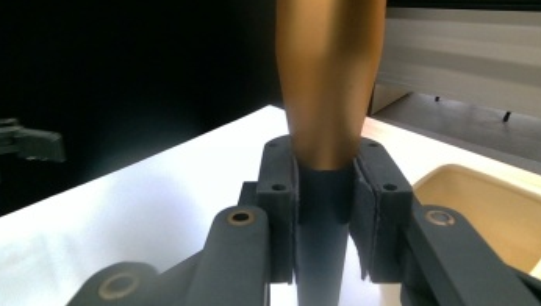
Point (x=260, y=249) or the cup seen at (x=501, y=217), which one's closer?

Point (x=260, y=249).

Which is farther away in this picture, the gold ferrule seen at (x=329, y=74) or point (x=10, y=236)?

Point (x=10, y=236).

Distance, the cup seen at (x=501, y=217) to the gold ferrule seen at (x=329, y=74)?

19.5 centimetres.

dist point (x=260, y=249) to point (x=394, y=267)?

3.5 centimetres.

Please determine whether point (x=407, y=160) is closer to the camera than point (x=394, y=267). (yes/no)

No.

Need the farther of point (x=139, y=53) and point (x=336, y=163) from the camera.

Point (x=139, y=53).

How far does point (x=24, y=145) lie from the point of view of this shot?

30.4 centimetres.

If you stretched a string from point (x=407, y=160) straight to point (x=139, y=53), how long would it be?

72.3 centimetres.

